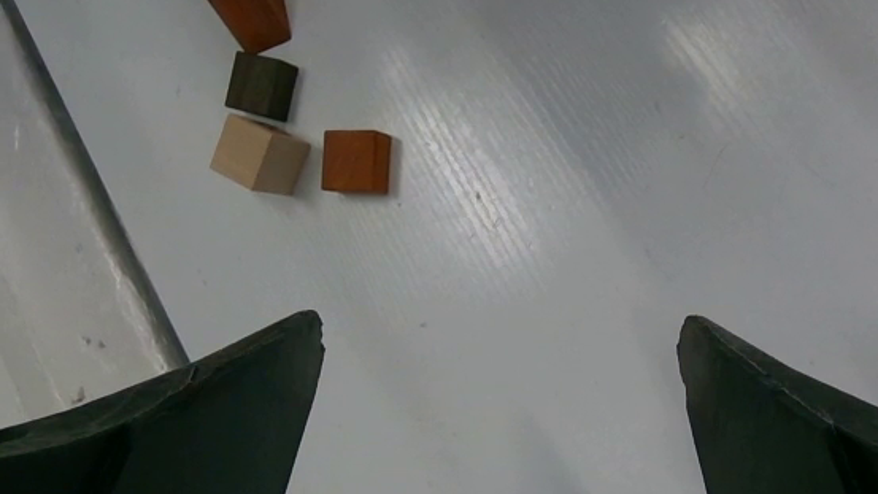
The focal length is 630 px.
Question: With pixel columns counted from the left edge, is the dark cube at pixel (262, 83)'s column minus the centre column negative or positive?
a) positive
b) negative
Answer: b

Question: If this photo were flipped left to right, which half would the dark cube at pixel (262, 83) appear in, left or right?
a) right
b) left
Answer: a

